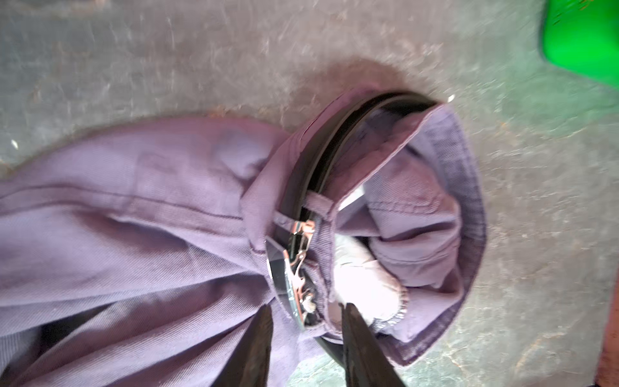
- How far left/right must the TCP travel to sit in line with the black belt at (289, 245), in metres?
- 0.013m left.
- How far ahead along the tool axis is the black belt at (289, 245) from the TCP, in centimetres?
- 6.1cm.
